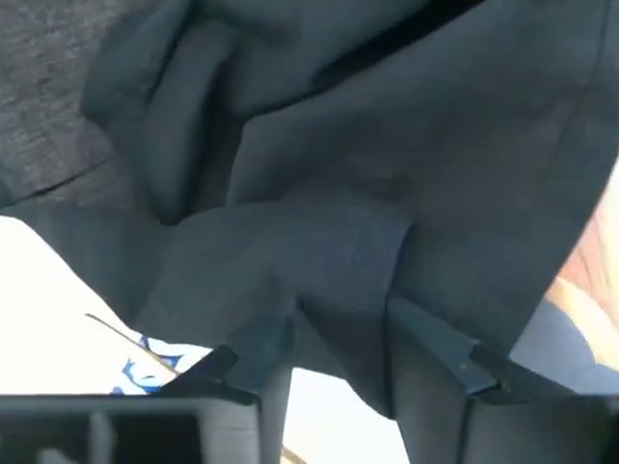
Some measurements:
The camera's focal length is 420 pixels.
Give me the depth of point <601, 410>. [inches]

About 1.6 inches.

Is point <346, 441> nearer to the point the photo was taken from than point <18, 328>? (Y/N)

Y.

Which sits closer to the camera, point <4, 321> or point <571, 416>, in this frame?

Point <571, 416>.

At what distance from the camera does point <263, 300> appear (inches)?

About 4.6 inches.

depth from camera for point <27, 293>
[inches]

About 11.2 inches.

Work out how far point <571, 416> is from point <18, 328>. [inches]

About 13.2 inches.

